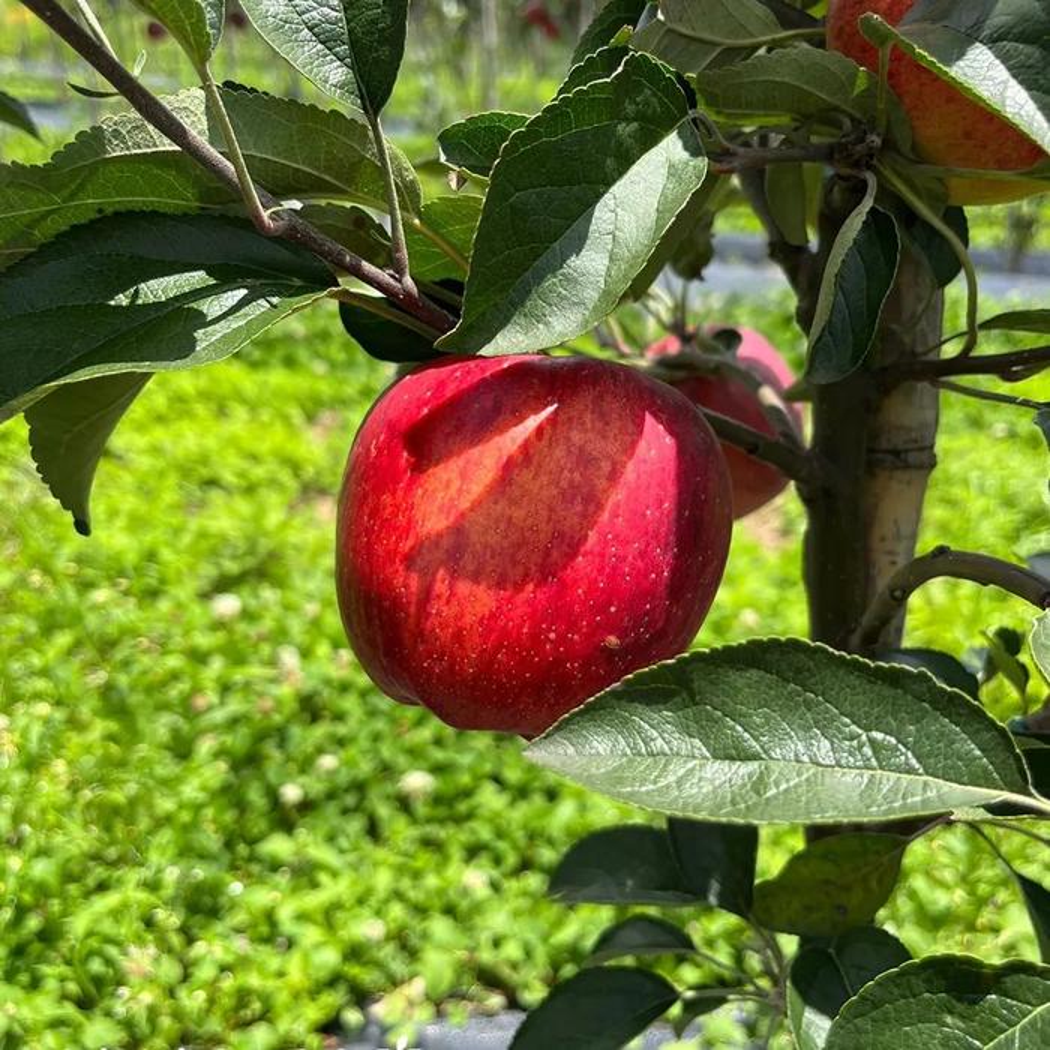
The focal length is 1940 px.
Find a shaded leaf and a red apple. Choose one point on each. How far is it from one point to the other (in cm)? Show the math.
Shaded leaf: pixel (783, 738), depth ≈ 33.6 cm
Red apple: pixel (525, 536), depth ≈ 39.7 cm
Gap in the image plane ≈ 5.6 cm
Depth gap = 39.7 − 33.6 = 6.1 cm
Straight-line distance = √(gap in the image plane² + depth gap²) = √(5.6² + 6.1²) = 8.3 cm
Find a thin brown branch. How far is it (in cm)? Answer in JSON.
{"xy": [765, 447], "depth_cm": 46.8}
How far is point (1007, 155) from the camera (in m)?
0.387
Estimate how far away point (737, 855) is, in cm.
52.7
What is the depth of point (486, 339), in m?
0.357
